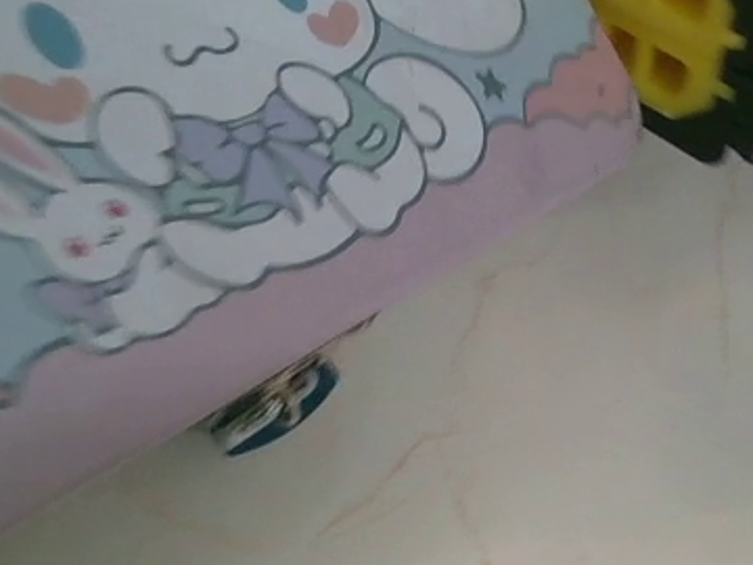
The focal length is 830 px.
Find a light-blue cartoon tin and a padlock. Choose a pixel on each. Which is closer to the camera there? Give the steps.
Light-blue cartoon tin: pixel (147, 122), depth ≈ 9.4 cm
Padlock: pixel (275, 402), depth ≈ 17.1 cm
Compare the depths: 9.4 < 17.1
Answer: light-blue cartoon tin
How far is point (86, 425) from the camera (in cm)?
8.6
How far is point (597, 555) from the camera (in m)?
0.225
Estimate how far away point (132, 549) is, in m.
0.155
